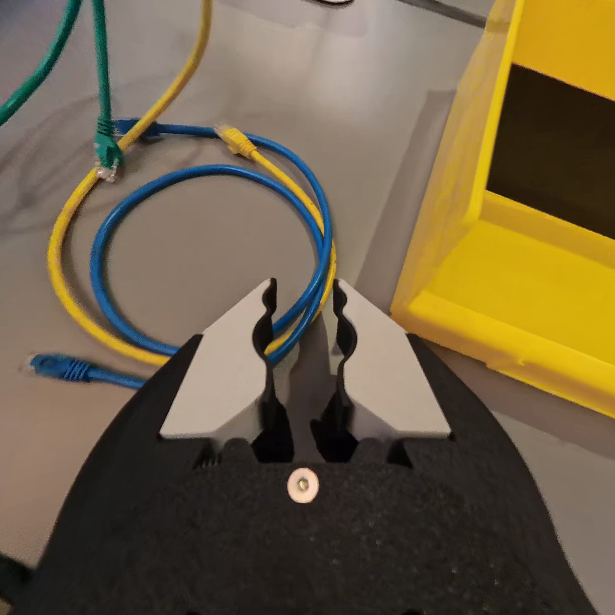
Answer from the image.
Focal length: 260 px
Work out how far the spot at (224, 222) is from the camera's viewpoint.
A: 19.3 cm B: 9.4 cm
Answer: A
depth check: the spot at (587, 174) vs the spot at (454, 307), which is farther
A: the spot at (587, 174) B: the spot at (454, 307)
Answer: A
Between the spot at (207, 210) and the spot at (239, 33), how much farther out is the latter?
A: 1.5 cm B: 3.3 cm C: 7.1 cm
Answer: C
Give me the depth of the spot at (37, 464).
A: 13.6 cm B: 20.4 cm
Answer: A
